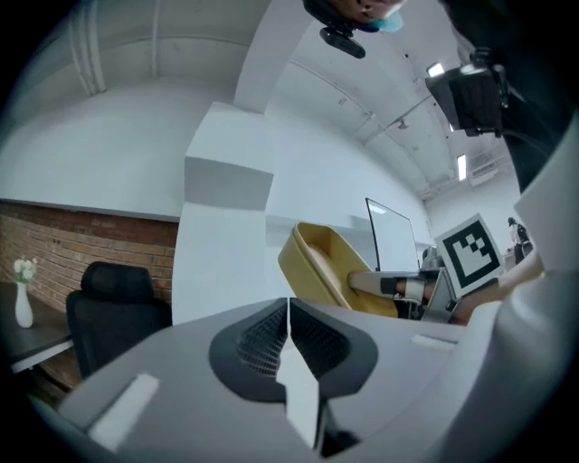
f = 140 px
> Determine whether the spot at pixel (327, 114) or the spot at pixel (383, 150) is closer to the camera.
spot at pixel (327, 114)
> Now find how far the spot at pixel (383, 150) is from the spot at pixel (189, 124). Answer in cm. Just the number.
294.7
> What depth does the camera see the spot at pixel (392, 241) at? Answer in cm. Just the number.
111.0
